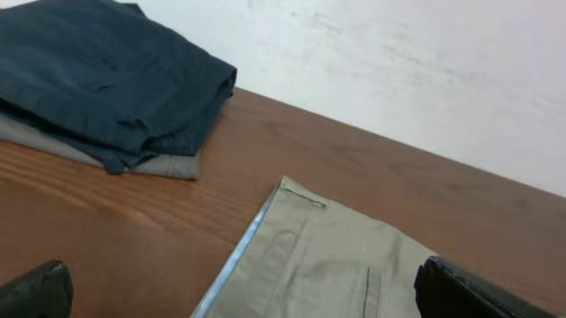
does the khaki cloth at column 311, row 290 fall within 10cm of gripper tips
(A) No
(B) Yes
(A) No
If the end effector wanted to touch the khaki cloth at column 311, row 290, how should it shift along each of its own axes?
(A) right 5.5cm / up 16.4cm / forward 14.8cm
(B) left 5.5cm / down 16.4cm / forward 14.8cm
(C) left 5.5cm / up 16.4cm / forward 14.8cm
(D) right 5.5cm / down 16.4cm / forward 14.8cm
(D) right 5.5cm / down 16.4cm / forward 14.8cm
